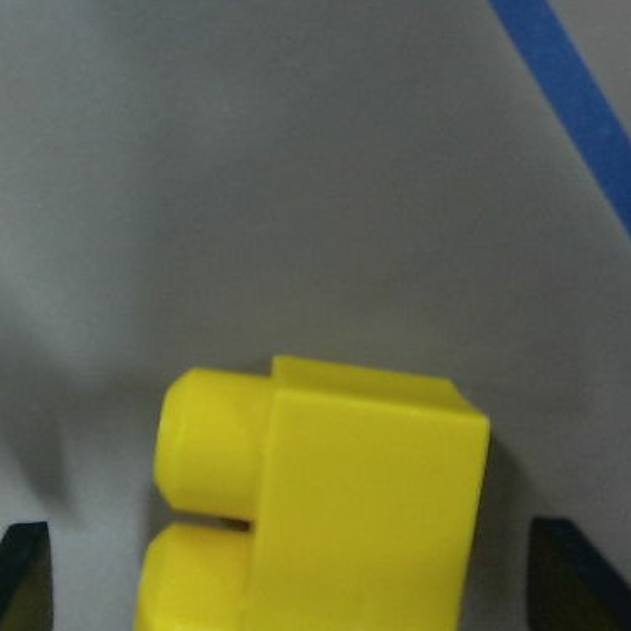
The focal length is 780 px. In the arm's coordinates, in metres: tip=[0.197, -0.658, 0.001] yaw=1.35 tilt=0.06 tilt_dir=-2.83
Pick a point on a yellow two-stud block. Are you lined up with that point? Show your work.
Yellow two-stud block: at (365, 503)
Spot straight below the gripper: (293, 531)
Offset right in the image ≈ 0.010 m
Offset up in the image ≈ 0.019 m
Image right, in the arm's axes = (cos(yaw), sin(yaw)) = (cos(1.35), sin(1.35)) = (0.219, 0.976)
Image up, in the arm's axes = (-sin(yaw), cos(yaw)) = (-0.976, 0.219)
Move = offset right · image right + offset up · image up = 0.010 · (0.219, 0.976) + 0.019 · (-0.976, 0.219) = (-0.016, 0.014) m
Goal = tip + move = (0.197, -0.658) + (-0.016, 0.014) = (0.181, -0.644) m
Length of the move = √((-0.016)² + 0.014²) = 0.021 m
Lined up (within 0.02 m)? 0.021 ≥ 0.02, so no
